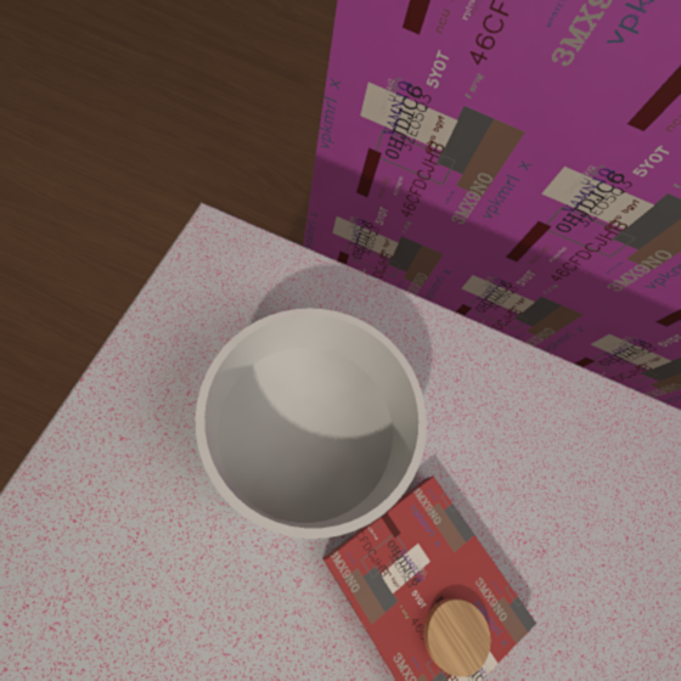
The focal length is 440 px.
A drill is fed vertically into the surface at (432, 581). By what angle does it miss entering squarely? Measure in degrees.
About 0°
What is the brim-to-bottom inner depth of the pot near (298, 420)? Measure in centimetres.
About 4.7cm
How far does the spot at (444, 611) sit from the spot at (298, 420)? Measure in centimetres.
About 13.7cm
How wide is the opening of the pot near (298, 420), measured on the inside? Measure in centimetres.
About 11.8cm
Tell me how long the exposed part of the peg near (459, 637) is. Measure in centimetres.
About 0.6cm
